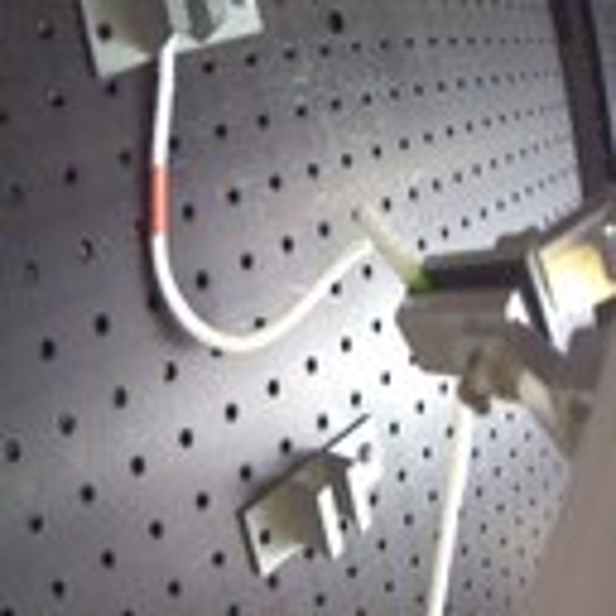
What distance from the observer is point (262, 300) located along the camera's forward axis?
0.248 m

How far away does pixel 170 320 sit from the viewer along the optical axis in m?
0.220

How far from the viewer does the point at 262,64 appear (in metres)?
0.244

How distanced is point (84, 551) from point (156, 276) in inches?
3.82

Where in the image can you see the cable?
(228, 344)

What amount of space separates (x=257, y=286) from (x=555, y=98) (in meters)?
0.343

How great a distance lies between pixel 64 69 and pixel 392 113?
189 millimetres

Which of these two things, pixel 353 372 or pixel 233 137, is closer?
pixel 233 137

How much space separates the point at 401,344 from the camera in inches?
12.04

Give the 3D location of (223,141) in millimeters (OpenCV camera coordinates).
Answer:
(-42, -61, 233)

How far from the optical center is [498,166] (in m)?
0.368

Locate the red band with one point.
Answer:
[161,199]

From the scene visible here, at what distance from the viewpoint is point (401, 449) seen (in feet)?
1.007

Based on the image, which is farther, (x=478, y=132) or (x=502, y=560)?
(x=502, y=560)

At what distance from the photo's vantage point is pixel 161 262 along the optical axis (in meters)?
0.209

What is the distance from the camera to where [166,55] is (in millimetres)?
206

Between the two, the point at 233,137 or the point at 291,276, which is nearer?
the point at 233,137

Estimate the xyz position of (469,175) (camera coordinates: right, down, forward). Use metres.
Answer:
(0.112, -0.073, 0.346)

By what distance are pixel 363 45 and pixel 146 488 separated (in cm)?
21.8
